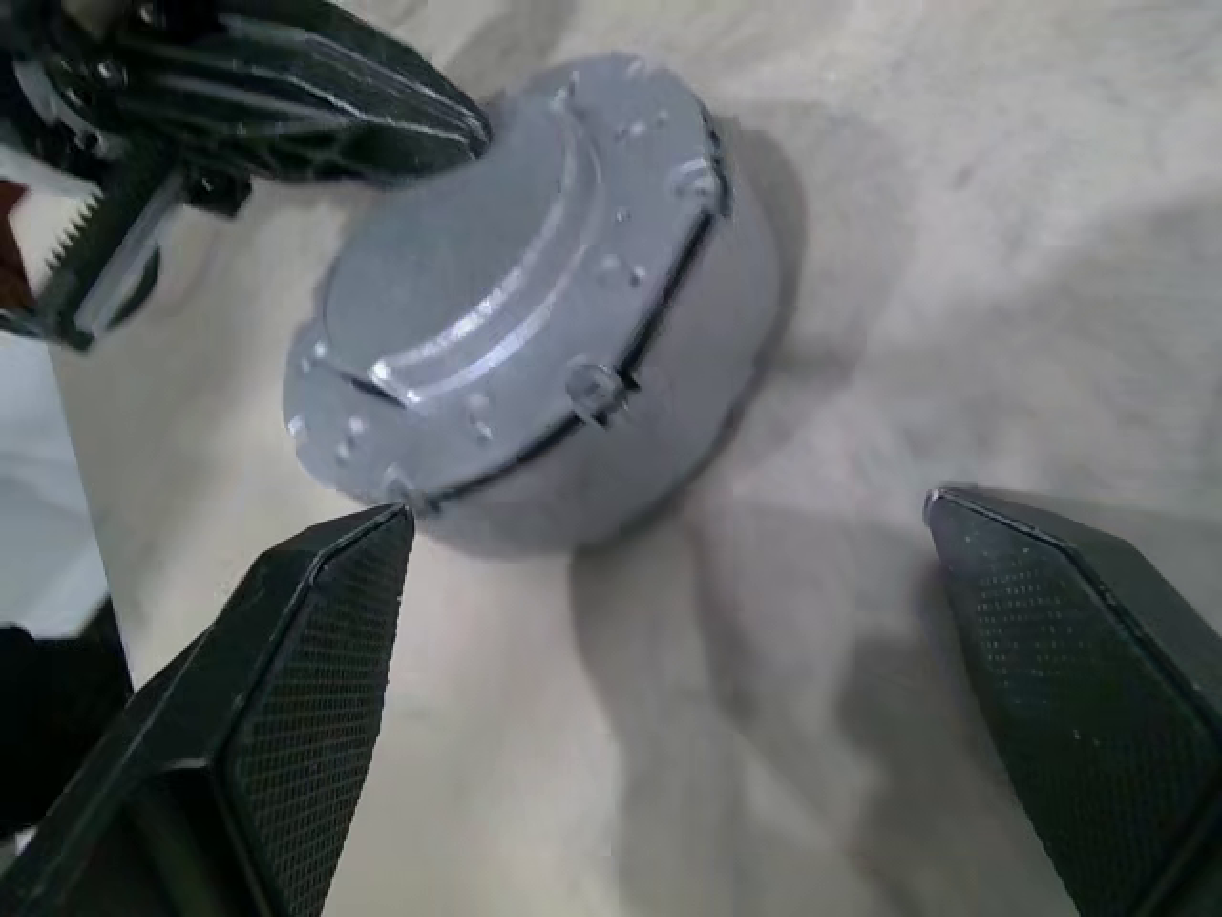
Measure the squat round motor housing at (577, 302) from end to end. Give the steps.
Physical size ≈ 7.3 cm
Edges: (359, 499), (732, 163)
Size in the image = sqrt((732 - 359)^2 + (499 - 163)^2) = 502 px
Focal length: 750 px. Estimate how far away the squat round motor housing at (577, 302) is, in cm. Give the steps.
Distance = focal length * physical size / size in the image = 750 * 7.3 / 502 = 10.9 cm
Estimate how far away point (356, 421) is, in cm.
12.0
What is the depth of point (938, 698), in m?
0.10
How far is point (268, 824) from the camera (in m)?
0.06
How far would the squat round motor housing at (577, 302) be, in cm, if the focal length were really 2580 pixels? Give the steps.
Distance = focal length * physical size / size in the image = 2580 * 7.3 / 502 = 37.5 cm
